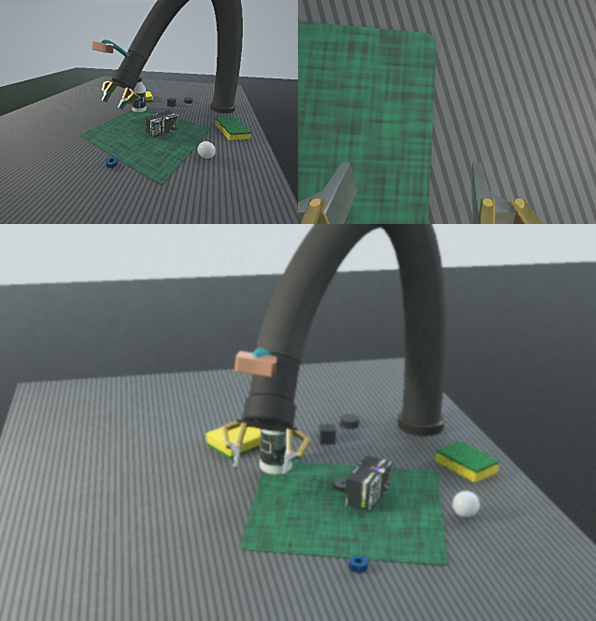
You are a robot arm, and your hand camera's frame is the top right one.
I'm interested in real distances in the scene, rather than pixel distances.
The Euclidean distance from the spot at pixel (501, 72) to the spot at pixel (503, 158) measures 7.8 cm.
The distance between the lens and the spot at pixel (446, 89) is 23.5 cm.
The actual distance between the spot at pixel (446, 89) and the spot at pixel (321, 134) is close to 11.0 cm.
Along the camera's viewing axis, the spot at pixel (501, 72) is 24.4 cm out.
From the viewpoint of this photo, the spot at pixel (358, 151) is 21.6 cm away.
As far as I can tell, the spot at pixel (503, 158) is 22.7 cm from the camera.
